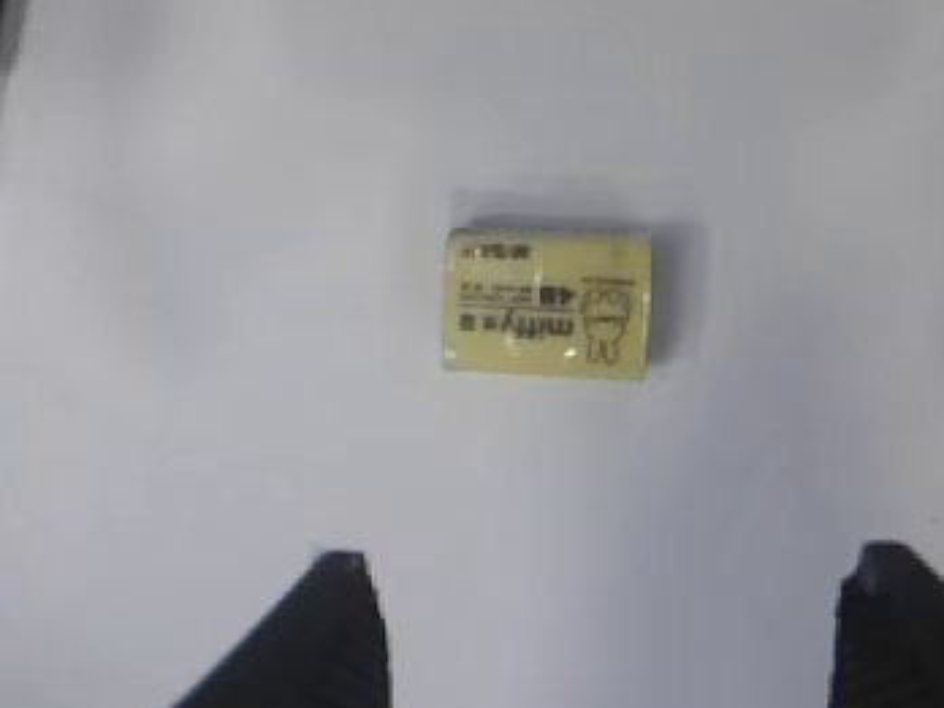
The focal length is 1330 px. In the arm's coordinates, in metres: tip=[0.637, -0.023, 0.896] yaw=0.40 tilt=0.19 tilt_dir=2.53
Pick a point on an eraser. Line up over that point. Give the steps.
Eraser: at (549, 302)
Where the gripper would land: (646, 328)
Gap right in the image ≈ -0.015 m
Gap up in the image ≈ 0.003 m
Image right, in the arm's axes = (cos(yaw), sin(yaw)) = (cos(0.40), sin(0.40)) = (0.921, 0.389)
Image up, in the arm's axes = (-sin(yaw), cos(yaw)) = (-0.389, 0.921)
Move = gap right × image right + gap up × image up = -0.015 × (0.921, 0.389) + 0.003 × (-0.389, 0.921) = (-0.015, -0.003) m
Goal = tip + move = (0.637, -0.023) + (-0.015, -0.003) = (0.622, -0.026) m
Distance to move = √((-0.015)² + (-0.003)²) = 0.015 m
Lined up to begin with (within 0.02 m)? 0.015 < 0.02, so yes
